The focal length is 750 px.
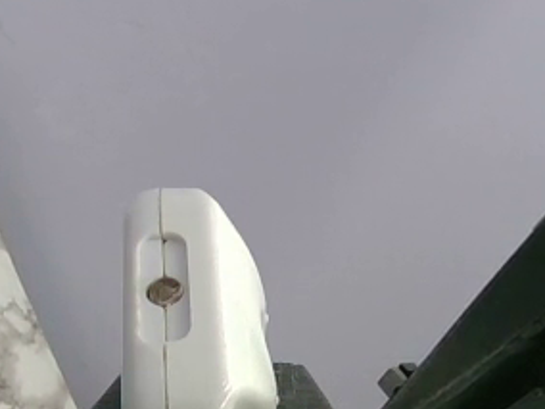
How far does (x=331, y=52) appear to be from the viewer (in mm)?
771

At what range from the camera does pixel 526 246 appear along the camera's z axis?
0.738ft

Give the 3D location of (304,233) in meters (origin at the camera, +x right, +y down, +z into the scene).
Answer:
(0.032, 0.031, 0.774)

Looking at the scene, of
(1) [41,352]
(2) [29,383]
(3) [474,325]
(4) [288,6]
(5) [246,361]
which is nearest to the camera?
(5) [246,361]

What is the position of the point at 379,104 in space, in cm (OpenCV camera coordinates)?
(10.6, -9.8, 77.0)

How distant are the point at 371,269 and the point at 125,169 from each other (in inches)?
10.70

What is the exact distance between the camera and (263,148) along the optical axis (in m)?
0.77

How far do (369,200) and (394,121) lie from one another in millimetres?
82

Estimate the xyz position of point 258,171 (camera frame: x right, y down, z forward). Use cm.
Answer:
(-1.5, -3.2, 77.5)

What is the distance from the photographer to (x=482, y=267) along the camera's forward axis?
0.77 meters

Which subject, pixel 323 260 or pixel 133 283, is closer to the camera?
pixel 133 283

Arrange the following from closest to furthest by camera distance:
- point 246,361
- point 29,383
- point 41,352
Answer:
1. point 246,361
2. point 29,383
3. point 41,352

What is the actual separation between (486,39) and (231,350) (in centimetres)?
72.1

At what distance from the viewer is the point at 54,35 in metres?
0.78

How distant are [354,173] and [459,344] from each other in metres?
0.56

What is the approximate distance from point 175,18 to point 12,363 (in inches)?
14.73

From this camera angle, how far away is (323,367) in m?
0.77

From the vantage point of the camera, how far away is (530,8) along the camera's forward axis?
0.76 m

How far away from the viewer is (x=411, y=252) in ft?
2.53

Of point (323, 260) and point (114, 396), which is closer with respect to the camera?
point (114, 396)

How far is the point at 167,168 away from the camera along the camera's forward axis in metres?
0.78

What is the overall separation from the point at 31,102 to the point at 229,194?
22.3 cm

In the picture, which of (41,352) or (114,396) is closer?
(114,396)
